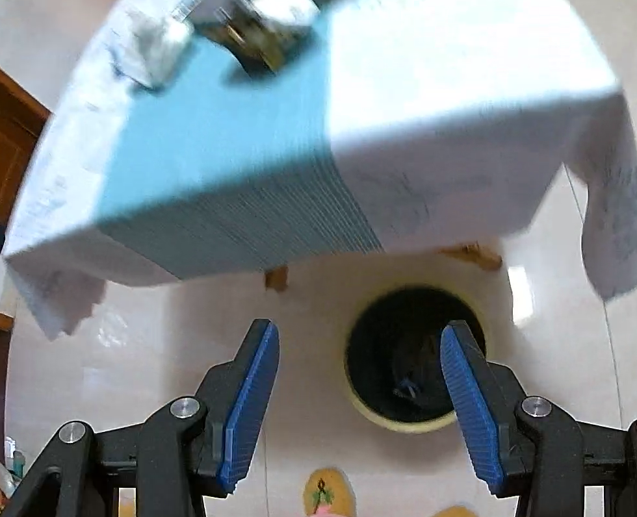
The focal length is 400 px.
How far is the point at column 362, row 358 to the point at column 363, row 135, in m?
0.532
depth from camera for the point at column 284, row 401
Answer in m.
0.912
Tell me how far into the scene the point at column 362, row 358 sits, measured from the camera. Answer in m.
0.700
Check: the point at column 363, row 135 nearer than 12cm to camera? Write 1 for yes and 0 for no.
0
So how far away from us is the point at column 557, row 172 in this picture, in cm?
24.4
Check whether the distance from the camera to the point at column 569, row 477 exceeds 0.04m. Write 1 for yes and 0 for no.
1
